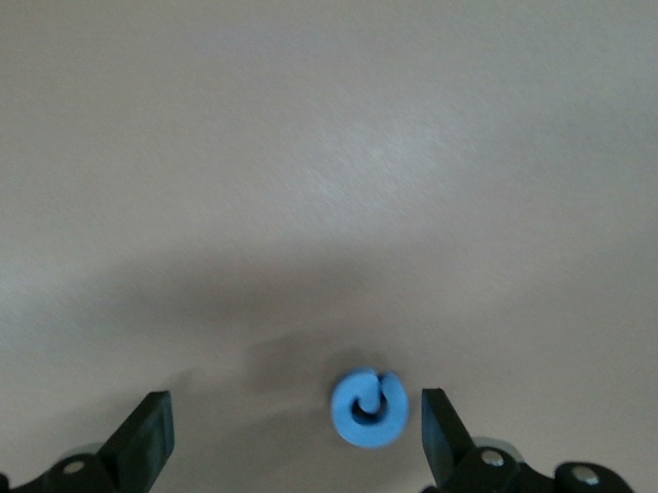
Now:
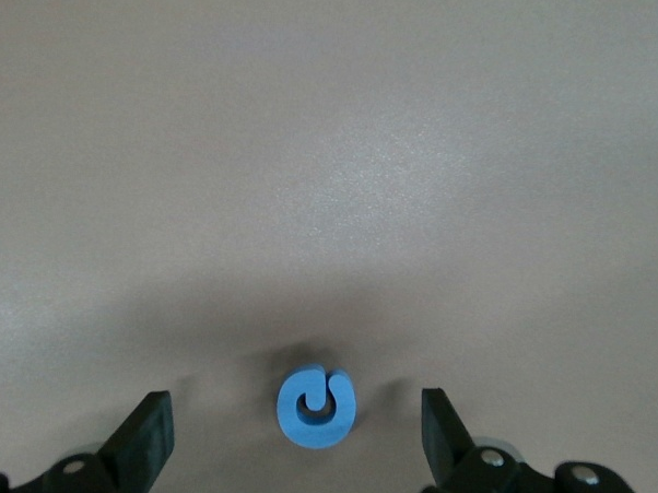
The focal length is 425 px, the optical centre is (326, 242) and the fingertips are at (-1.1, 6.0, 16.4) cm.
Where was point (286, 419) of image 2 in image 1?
[342, 420]
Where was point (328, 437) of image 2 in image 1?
[380, 437]
